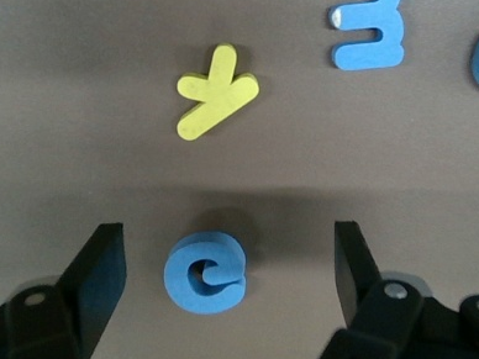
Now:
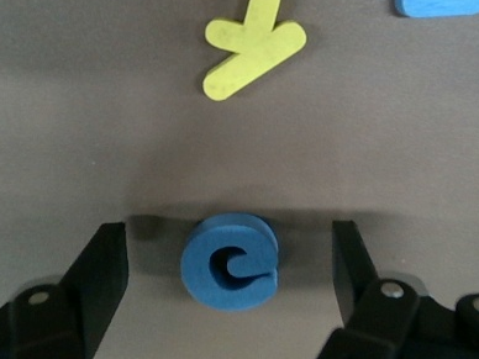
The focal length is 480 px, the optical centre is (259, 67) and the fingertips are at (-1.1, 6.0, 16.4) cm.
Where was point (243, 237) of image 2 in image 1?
[215, 251]
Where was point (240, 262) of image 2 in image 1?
[213, 272]
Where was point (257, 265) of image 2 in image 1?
[227, 274]
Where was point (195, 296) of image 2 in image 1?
[176, 302]
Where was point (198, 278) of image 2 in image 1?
[178, 286]
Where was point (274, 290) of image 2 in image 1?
[243, 294]
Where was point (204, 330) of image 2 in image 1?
[186, 330]
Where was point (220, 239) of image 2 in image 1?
[196, 253]
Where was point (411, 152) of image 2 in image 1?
[353, 176]
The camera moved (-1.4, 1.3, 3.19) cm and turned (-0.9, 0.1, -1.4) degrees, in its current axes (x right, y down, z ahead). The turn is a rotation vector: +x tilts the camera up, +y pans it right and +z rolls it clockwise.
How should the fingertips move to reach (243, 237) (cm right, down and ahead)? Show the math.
Match in image 1: (215, 251)
Lens distortion: small
Corrected for the turn = (215, 251) rotated by (0.9, -0.1, 1.4) degrees = (210, 241)
Parallax in x = 210 - 243 = -33 px
Pixels from centre = 210 - 259 = -49 px
Depth = (focal length * move right - pixels from centre * move ahead) / parallax = (480 * (-1.4) - (-49) * 3.19) / (-33) = (-672 - (-156.31)) / (-33) = -515.69 / (-33) = 15.6 cm
Right of the camera = (x - centre x) * depth / focal length = (243 - 259) * 15.6 / 480 = -0.5 cm
Down from the camera = (y - centre y) * depth / focal length = (237 - 67) * 15.6 / 480 = 5.5 cm
From the fingertips = (right, down, depth) - fingertips = (-0.5, 5.5, 15.6) - (-1.1, 6.0, 16.4) = (0.6, -0.5, -0.8) cm
Would the fingertips close on that exact spot? yes
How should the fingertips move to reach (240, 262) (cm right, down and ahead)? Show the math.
Match in image 1: (213, 272)
Lens distortion: small
Corrected for the turn = (213, 272) rotated by (0.9, -0.1, 1.4) degrees = (208, 262)
Parallax in x = 208 - 240 = -32 px
Pixels from centre = 208 - 259 = -51 px
Depth = (focal length * move right - pixels from centre * move ahead) / parallax = (480 * (-1.4) - (-51) * 3.19) / (-32) = (-672 - (-162.69)) / (-32) = -509.31 / (-32) = 15.9 cm
Right of the camera = (x - centre x) * depth / focal length = (240 - 259) * 15.9 / 480 = -0.6 cm
Down from the camera = (y - centre y) * depth / focal length = (262 - 67) * 15.9 / 480 = 6.5 cm
From the fingertips = (right, down, depth) - fingertips = (-0.6, 6.5, 15.9) - (-1.1, 6.0, 16.4) = (0.5, 0.5, -0.5) cm
Would the fingertips close on that exact spot? yes
